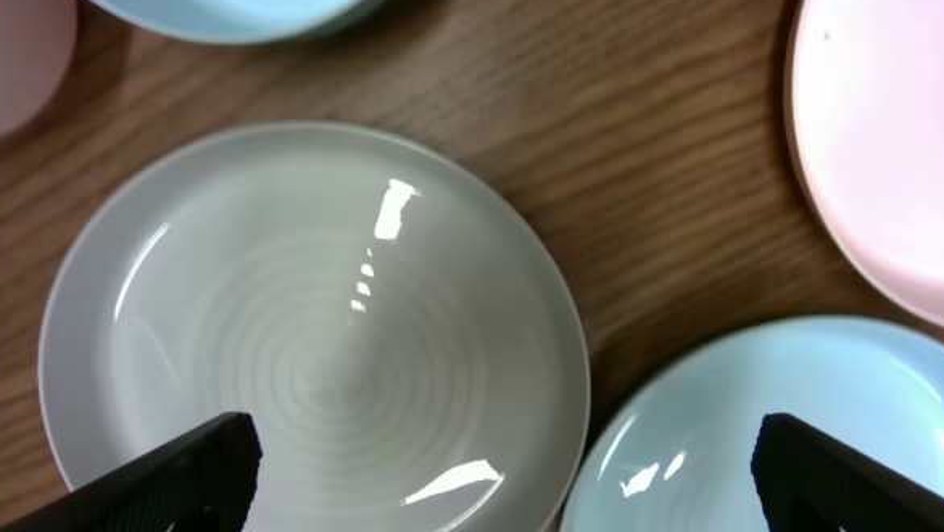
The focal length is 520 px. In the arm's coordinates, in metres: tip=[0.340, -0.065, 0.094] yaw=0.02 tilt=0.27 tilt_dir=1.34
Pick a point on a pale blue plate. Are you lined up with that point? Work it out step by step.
Pale blue plate: pixel (851, 373)
Spot straight below the gripper: (480, 300)
Offset right in the picture ≈ 0.146 m
Offset up in the picture ≈ -0.030 m
Picture right, in the arm's axes = (cos(yaw), sin(yaw)) = (cos(0.02), sin(0.02)) = (1.000, 0.020)
Picture up, in the arm's axes = (-sin(yaw), cos(yaw)) = (-0.020, 1.000)
Move = offset right * picture right + offset up * picture up = 0.146 * (1.000, 0.020) + (-0.030) * (-0.020, 1.000) = (0.147, -0.027) m
New position = tip + move = (0.340, -0.065) + (0.147, -0.027) = (0.487, -0.092) m
Distance to move = sqrt(0.147^2 + (-0.027)^2) = 0.149 m
Lined up (within 0.02 m)? 0.149 >= 0.02, so no
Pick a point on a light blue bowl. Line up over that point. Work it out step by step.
Light blue bowl: pixel (207, 4)
Spot straight below the gripper: (480, 300)
Offset right in the picture ≈ -0.090 m
Offset up in the picture ≈ 0.103 m
Picture right, in the arm's axes = (cos(yaw), sin(yaw)) = (cos(0.02), sin(0.02)) = (1.000, 0.020)
Picture up, in the arm's axes = (-sin(yaw), cos(yaw)) = (-0.020, 1.000)
Move = offset right * picture right + offset up * picture up = -0.090 * (1.000, 0.020) + 0.103 * (-0.020, 1.000) = (-0.092, 0.101) m
New position = tip + move = (0.340, -0.065) + (-0.092, 0.101) = (0.248, 0.036) m
Distance to move = sqrt((-0.092)^2 + 0.101^2) = 0.137 m
Lined up before the move (within 0.02 m)? 0.137 >= 0.02, so no
